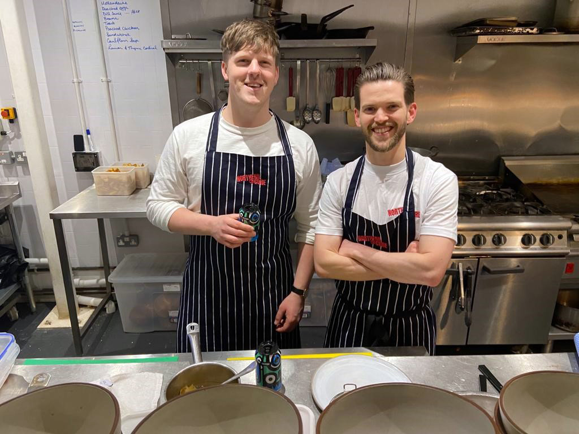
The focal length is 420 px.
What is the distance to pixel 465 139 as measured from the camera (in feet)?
9.82

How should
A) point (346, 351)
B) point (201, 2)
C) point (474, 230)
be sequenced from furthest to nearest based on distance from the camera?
point (201, 2) → point (474, 230) → point (346, 351)

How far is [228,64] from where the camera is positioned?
1.39 m

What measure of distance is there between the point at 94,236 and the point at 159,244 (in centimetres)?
49

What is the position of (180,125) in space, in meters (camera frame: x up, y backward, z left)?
(0.33, -1.52, 0.40)

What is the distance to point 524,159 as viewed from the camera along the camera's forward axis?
9.67 ft

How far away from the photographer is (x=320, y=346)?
9.00ft

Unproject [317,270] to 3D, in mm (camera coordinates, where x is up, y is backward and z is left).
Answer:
(-183, -1431, -96)

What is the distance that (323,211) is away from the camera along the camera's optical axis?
4.74 feet

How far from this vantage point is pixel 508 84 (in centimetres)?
288

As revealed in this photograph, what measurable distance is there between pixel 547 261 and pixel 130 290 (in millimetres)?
2564

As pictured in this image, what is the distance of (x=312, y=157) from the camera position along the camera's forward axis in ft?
5.13

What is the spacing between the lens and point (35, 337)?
2.84m

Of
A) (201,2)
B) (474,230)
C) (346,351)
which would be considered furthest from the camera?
(201,2)

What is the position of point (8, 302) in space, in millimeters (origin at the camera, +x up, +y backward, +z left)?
(-600, -2953, 1985)

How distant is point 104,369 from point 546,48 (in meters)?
3.19

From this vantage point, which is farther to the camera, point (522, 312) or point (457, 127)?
point (457, 127)

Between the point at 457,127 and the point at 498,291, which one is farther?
the point at 457,127

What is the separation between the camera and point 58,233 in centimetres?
241

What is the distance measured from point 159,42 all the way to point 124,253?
158cm

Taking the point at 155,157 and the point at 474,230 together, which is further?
the point at 155,157

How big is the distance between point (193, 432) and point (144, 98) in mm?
2693

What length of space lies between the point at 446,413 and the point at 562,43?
3.05m
